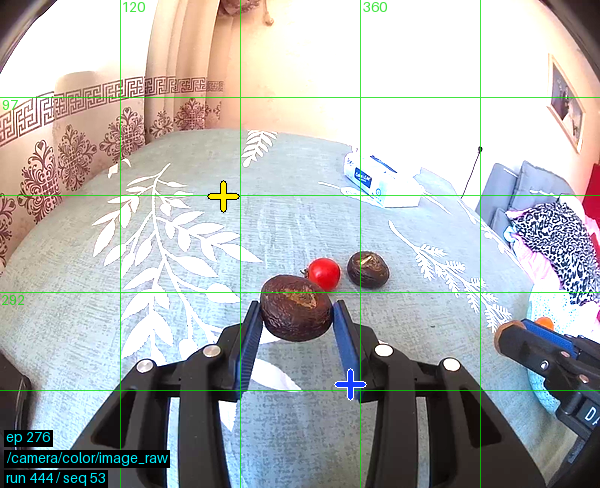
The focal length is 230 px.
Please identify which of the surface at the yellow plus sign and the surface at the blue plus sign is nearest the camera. Going with the surface at the blue plus sign.
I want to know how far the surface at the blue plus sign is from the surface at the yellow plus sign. 0.268m
